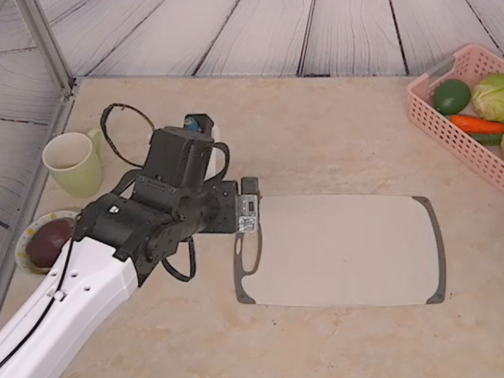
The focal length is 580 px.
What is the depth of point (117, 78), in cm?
125.9
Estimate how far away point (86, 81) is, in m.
1.262
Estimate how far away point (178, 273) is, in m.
0.624
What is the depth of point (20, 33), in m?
1.120
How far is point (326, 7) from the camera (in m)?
1.137
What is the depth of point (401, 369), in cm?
85.1
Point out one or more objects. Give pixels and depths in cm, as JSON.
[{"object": "dark green avocado", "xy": [451, 97], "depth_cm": 115.0}, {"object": "orange carrot", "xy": [473, 125], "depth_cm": 111.6}]
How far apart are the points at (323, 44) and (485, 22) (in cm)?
32.8
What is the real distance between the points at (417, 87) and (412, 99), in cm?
2.9
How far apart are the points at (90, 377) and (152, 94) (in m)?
0.574
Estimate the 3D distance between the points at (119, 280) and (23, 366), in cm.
9.7
